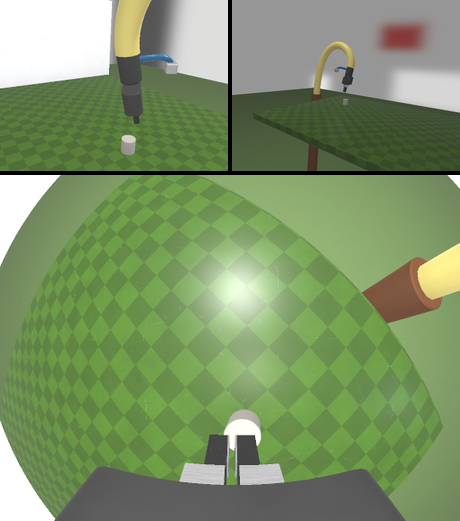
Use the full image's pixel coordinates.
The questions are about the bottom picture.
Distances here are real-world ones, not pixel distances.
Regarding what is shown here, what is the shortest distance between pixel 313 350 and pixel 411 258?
1493 mm

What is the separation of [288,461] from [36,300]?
2.008 ft

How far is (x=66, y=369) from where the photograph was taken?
0.271 m

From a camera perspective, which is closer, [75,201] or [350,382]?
[350,382]

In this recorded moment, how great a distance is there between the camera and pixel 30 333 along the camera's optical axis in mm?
297

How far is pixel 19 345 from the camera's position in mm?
305

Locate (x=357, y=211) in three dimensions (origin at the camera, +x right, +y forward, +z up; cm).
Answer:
(88.6, 92.6, 94.9)

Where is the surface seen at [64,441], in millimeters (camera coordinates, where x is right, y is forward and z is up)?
(-342, 268, -192)

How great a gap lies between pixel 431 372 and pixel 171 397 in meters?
1.557

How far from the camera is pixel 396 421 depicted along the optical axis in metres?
0.201

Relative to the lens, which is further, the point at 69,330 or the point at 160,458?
the point at 69,330

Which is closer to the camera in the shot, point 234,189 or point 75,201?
point 234,189

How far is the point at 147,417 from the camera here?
9.66 inches

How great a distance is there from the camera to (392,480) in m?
0.193

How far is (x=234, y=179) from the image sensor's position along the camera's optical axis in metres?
1.042

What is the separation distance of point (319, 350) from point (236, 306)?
11.5 centimetres

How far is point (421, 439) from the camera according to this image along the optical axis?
0.621ft

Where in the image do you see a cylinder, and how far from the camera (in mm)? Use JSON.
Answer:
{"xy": [242, 426], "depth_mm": 191}
